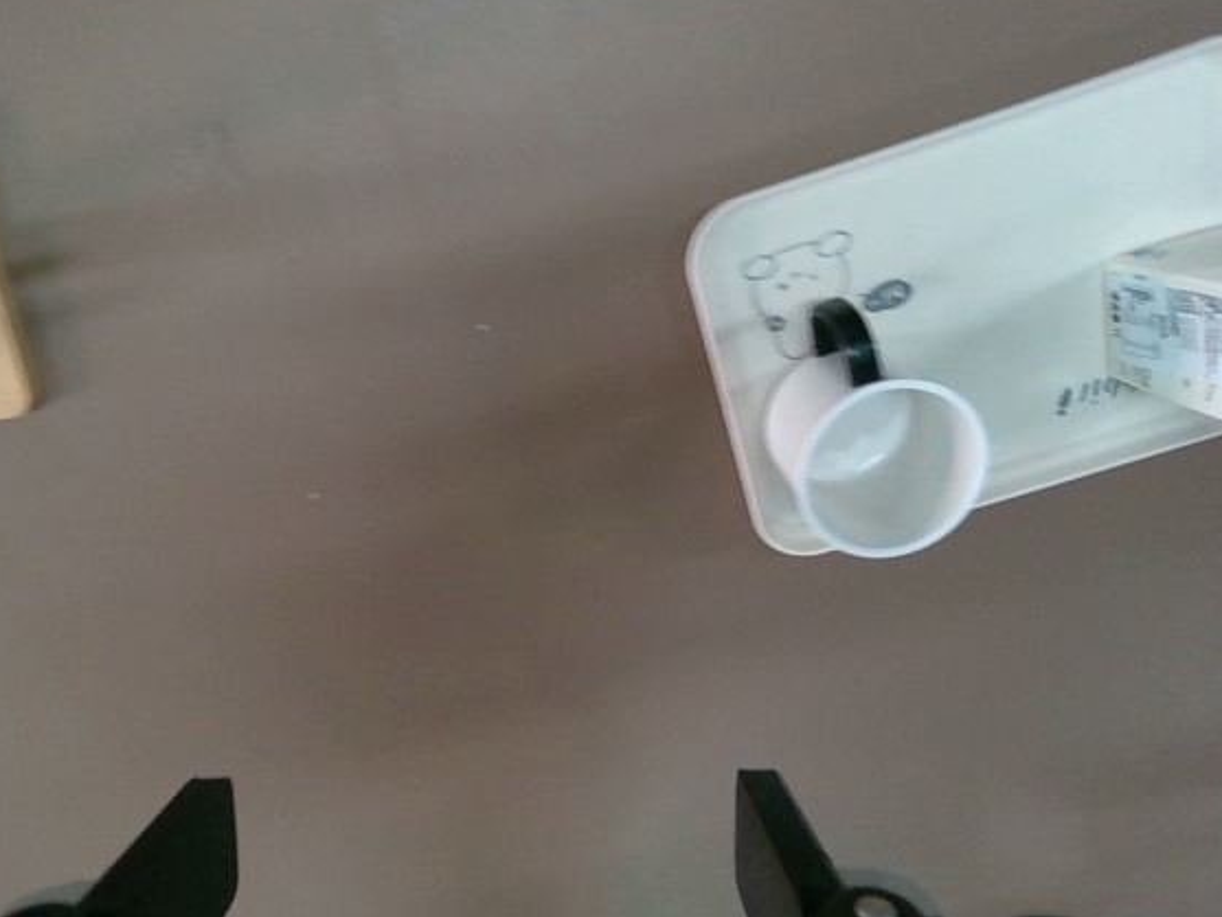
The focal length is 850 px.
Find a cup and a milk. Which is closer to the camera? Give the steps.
Cup: pixel (891, 457), depth ≈ 50.0 cm
Milk: pixel (1179, 332), depth ≈ 42.0 cm
Depths: 42.0 < 50.0
Closer: milk
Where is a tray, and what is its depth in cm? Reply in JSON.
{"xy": [999, 220], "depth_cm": 45.1}
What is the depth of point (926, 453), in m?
0.476
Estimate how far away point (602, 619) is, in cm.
54.4
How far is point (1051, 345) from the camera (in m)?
0.477
